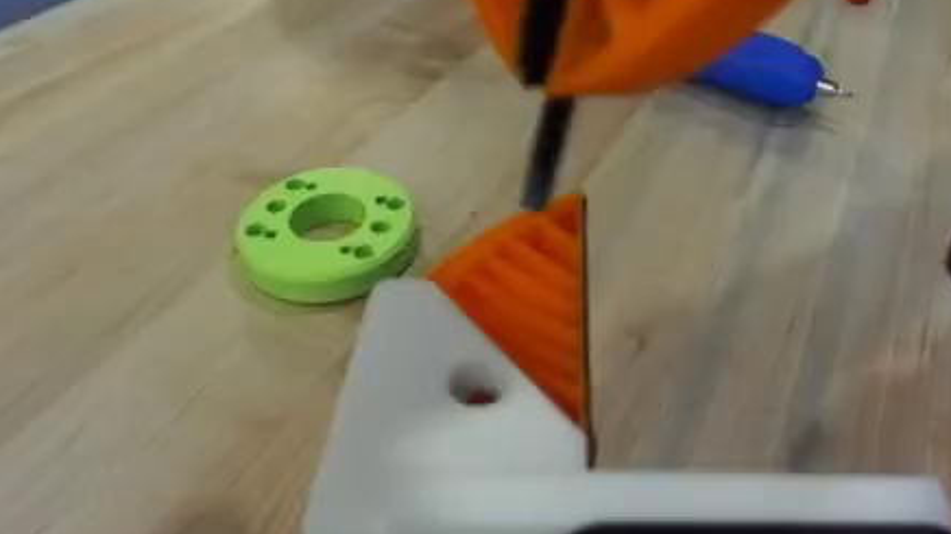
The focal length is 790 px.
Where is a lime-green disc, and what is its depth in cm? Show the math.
Position in the image: (310, 264)
Edge pixels: (240, 256), (414, 213)
Apparent size = sqrt((414 - 240)^2 + (256 - 213)^2) = 179 px
Physical size: about 8.5 cm
Depth = focal length * physical size / apparent size = 790 * 8.5 / 179 = 37.5 cm
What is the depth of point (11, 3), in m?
1.328
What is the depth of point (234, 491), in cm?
30.6
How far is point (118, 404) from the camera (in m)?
0.334
